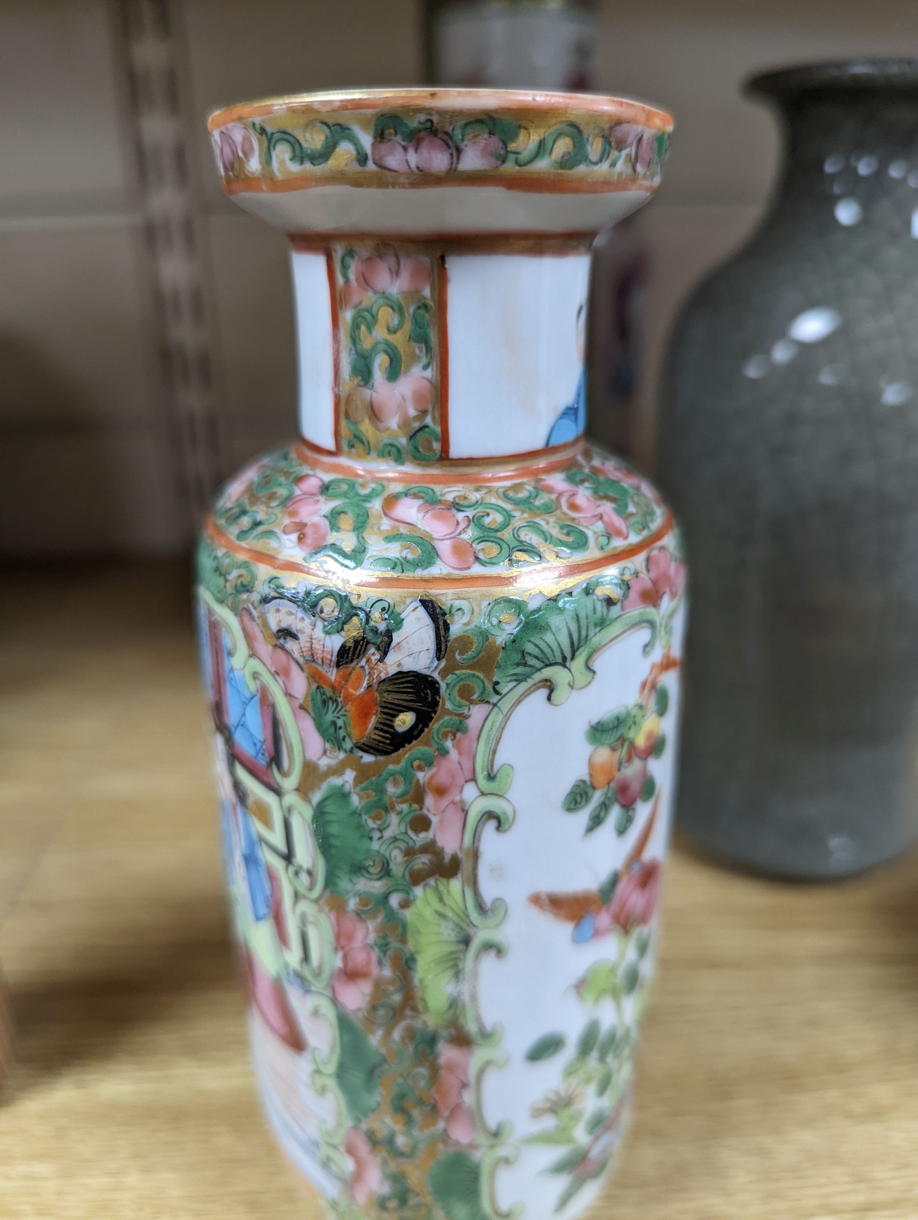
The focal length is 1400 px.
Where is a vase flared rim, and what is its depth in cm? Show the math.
Position in the image: (439, 161)
Edges: (216, 157), (662, 161)
Span in pixels = sqrt((662 - 216)^2 + (161 - 157)^2) = 446 px
Actual span: about 7.8 cm
Depth = focal length * actual span / span in pixels = 1400 * 7.8 / 446 = 24.5 cm
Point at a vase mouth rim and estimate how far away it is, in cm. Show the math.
Position in the image: (449, 105)
Edges: (215, 112), (672, 116)
Span in pixels = sqrt((672 - 215)^2 + (116 - 112)^2) = 457 px
Actual span: about 7.7 cm
Depth = focal length * actual span / span in pixels = 1400 * 7.7 / 457 = 23.6 cm
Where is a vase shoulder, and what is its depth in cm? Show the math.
Position in the image: (438, 520)
Edges: (207, 524), (672, 520)
Span in pixels = sqrt((672 - 207)^2 + (524 - 520)^2) = 465 px
Actual span: about 9.0 cm
Depth = focal length * actual span / span in pixels = 1400 * 9.0 / 465 = 27.1 cm
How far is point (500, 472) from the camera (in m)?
0.28
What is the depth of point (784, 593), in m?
0.39
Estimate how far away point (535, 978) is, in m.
0.29
